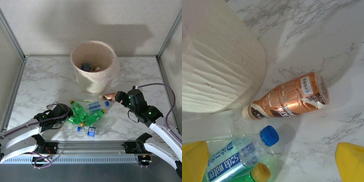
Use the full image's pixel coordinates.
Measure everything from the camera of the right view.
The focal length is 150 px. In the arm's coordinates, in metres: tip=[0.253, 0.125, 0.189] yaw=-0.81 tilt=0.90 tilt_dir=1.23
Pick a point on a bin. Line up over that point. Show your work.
Bin: at (206, 76)
Going straight down, the gripper lands at: (327, 147)
Offset right in the image ≈ -0.129 m
Offset up in the image ≈ 0.097 m
Image right, in the arm's axes = (cos(yaw), sin(yaw)) = (cos(-0.81), sin(-0.81)) = (0.689, -0.724)
Image up, in the arm's axes = (-sin(yaw), cos(yaw)) = (0.724, 0.689)
Move = offset right × image right + offset up × image up = -0.129 × (0.689, -0.724) + 0.097 × (0.724, 0.689) = (-0.019, 0.160) m
Target = tip + move = (0.253, 0.125) + (-0.019, 0.160) = (0.234, 0.285) m
Distance to move = √((-0.019)² + 0.160²) = 0.161 m
Lined up to begin with (within 0.02 m)? 0.161 ≥ 0.02, so no
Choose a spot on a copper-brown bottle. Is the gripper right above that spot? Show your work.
Copper-brown bottle: at (292, 99)
Going straight down, the gripper lands at: (327, 147)
Offset right in the image ≈ -0.032 m
Offset up in the image ≈ 0.069 m
Image right, in the arm's axes = (cos(yaw), sin(yaw)) = (cos(-0.81), sin(-0.81)) = (0.689, -0.724)
Image up, in the arm's axes = (-sin(yaw), cos(yaw)) = (0.724, 0.689)
Move = offset right × image right + offset up × image up = -0.032 × (0.689, -0.724) + 0.069 × (0.724, 0.689) = (0.028, 0.071) m
Target = tip + move = (0.253, 0.125) + (0.028, 0.071) = (0.281, 0.196) m
Distance to move = √(0.028² + 0.071²) = 0.076 m
Lined up (within 0.02 m)? 0.076 ≥ 0.02, so no
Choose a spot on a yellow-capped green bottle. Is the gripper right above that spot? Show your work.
Yellow-capped green bottle: at (259, 172)
Going straight down, the gripper lands at: (327, 147)
Offset right in the image ≈ -0.098 m
Offset up in the image ≈ -0.038 m
Image right, in the arm's axes = (cos(yaw), sin(yaw)) = (cos(-0.81), sin(-0.81)) = (0.689, -0.724)
Image up, in the arm's axes = (-sin(yaw), cos(yaw)) = (0.724, 0.689)
Move = offset right × image right + offset up × image up = -0.098 × (0.689, -0.724) + (-0.038) × (0.724, 0.689) = (-0.095, 0.045) m
Target = tip + move = (0.253, 0.125) + (-0.095, 0.045) = (0.158, 0.170) m
Distance to move = √((-0.095)² + 0.045²) = 0.105 m
Lined up (within 0.02 m)? 0.105 ≥ 0.02, so no
